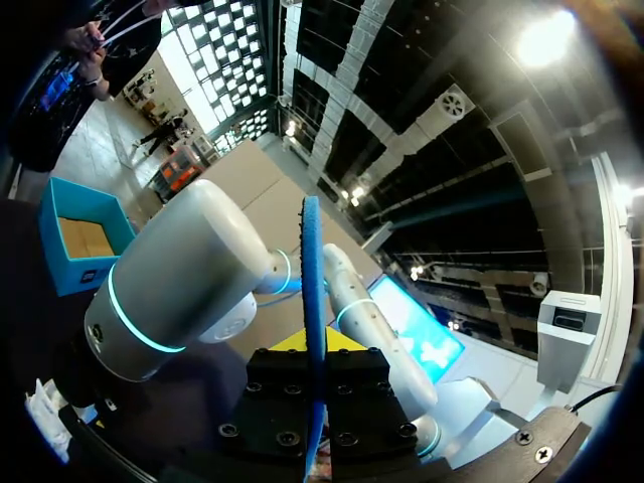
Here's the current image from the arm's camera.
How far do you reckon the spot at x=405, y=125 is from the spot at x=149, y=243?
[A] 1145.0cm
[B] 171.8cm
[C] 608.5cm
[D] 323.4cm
C
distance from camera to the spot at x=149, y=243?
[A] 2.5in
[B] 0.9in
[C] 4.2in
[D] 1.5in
C
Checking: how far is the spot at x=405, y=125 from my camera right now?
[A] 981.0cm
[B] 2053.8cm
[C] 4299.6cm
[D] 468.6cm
D
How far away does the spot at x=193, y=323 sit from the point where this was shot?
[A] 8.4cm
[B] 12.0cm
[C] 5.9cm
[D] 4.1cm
B
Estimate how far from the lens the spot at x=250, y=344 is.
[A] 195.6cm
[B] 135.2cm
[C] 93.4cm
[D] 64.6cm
A
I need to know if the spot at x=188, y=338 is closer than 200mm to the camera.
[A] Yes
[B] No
A
